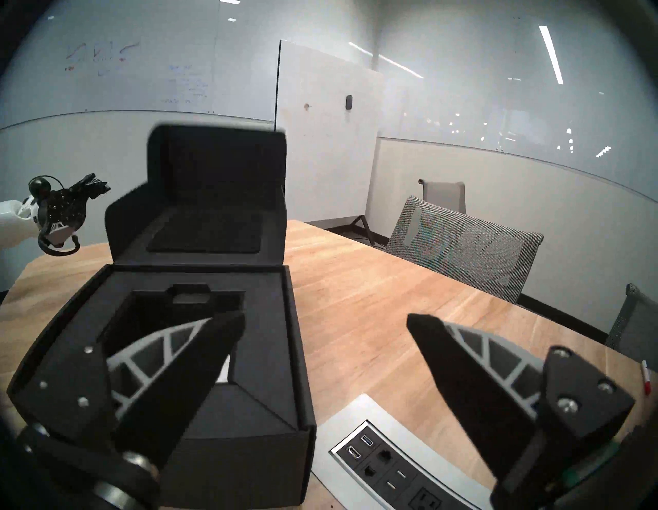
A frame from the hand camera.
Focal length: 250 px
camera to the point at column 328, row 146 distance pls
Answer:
Roughly 2.3 m.
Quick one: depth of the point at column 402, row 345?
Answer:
Roughly 0.4 m.
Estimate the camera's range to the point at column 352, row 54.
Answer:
Roughly 2.4 m.
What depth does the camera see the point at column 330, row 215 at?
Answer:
Roughly 2.6 m.
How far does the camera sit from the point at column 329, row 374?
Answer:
Roughly 0.4 m.
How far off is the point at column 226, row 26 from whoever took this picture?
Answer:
Roughly 1.6 m.
